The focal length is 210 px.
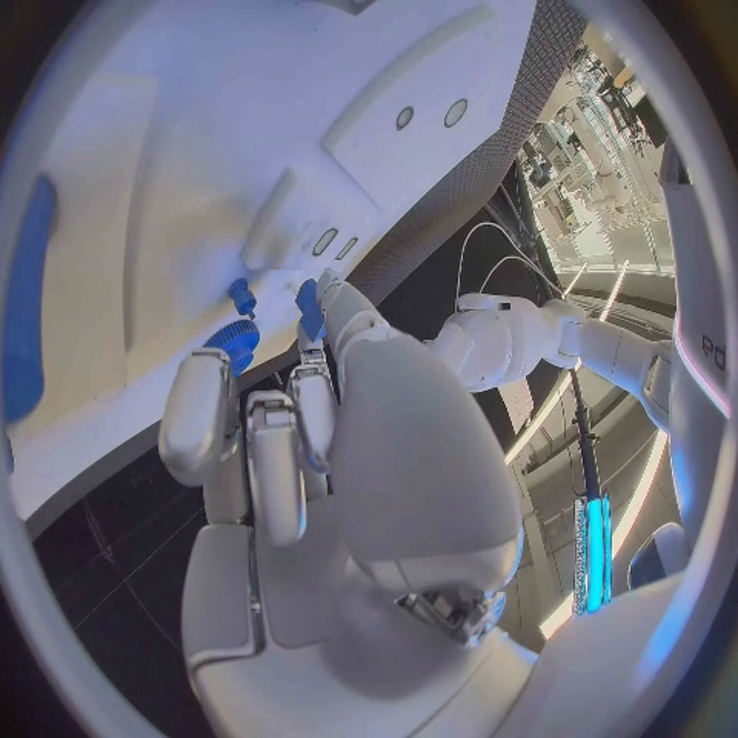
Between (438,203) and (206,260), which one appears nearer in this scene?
(206,260)

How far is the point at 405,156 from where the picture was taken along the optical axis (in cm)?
11.1

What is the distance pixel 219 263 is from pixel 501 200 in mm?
788

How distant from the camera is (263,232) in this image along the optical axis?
0.307ft

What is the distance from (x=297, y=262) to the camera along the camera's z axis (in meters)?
0.140

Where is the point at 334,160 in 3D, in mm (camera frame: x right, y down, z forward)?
(-15, -88, 88)

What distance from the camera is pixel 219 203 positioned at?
0.065m

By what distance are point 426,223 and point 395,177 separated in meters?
0.197

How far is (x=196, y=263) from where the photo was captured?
0.252 feet

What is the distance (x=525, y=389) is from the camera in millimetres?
1015

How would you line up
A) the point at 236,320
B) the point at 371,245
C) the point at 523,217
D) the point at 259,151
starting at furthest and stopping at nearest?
the point at 523,217
the point at 371,245
the point at 236,320
the point at 259,151

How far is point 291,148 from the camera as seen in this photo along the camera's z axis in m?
0.068

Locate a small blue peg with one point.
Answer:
[309,306]

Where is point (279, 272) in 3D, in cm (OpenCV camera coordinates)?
(-6.4, -5.9, 14.5)

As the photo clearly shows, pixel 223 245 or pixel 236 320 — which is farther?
pixel 236 320

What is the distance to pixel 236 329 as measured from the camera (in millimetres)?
145

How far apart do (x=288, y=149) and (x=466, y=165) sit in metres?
0.240

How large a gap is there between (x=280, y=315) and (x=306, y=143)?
15.8cm
